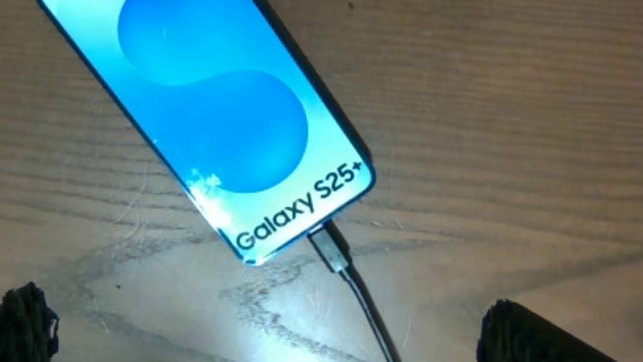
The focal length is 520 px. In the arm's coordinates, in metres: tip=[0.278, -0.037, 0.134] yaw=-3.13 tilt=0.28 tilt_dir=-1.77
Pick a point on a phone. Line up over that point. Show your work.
Phone: at (152, 0)
Where the gripper would land: (246, 168)
Error right in the picture ≈ -0.039 m
Error up in the picture ≈ 0.071 m
Picture right, in the arm's axes = (cos(yaw), sin(yaw)) = (cos(-3.13), sin(-3.13)) = (-1.000, -0.012)
Picture up, in the arm's axes = (-sin(yaw), cos(yaw)) = (0.012, -1.000)
Move = error right * picture right + error up * picture up = -0.039 * (-1.000, -0.012) + 0.071 * (0.012, -1.000) = (0.040, -0.071) m
Target = tip + move = (0.278, -0.037) + (0.040, -0.071) = (0.318, -0.108) m
Length of the move = sqrt(0.040^2 + (-0.071)^2) = 0.081 m
Lined up before the move (within 0.02 m)? 0.081 >= 0.02, so no
